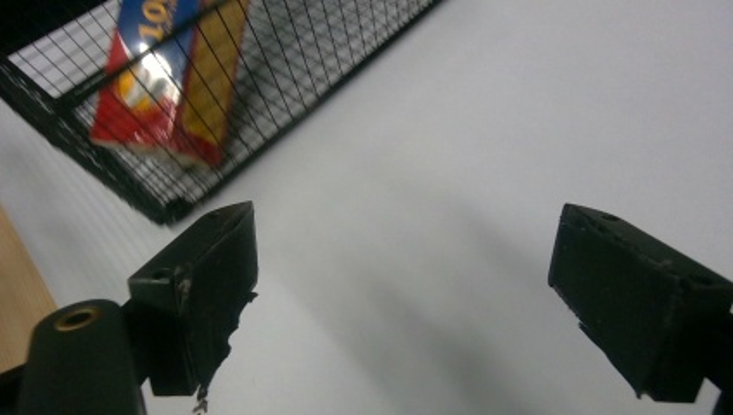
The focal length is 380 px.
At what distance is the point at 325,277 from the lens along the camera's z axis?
213mm

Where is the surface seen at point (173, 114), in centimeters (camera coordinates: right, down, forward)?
(-10.7, -5.1, 20.9)

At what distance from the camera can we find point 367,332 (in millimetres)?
194

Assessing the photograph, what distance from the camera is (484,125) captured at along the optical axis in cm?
25.3

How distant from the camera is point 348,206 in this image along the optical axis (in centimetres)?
23.5

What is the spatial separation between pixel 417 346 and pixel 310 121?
0.565 feet

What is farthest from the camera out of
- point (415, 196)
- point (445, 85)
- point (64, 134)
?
point (445, 85)

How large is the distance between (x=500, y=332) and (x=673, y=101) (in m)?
0.195

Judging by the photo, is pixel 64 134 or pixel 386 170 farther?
pixel 386 170

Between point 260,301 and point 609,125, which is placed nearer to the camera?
point 260,301

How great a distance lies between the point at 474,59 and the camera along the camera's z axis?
0.286 m

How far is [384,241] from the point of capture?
0.220 meters

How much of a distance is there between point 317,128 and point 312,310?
13.1 centimetres

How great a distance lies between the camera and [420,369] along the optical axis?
182 mm

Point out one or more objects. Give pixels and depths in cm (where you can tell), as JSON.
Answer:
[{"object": "basket mesh", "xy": [286, 85]}, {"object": "box", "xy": [168, 70], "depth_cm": 20.6}]

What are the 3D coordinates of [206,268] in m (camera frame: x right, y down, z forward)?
(-0.029, 0.011, 0.069)

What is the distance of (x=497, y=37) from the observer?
295 millimetres

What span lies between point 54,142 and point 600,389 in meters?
0.269
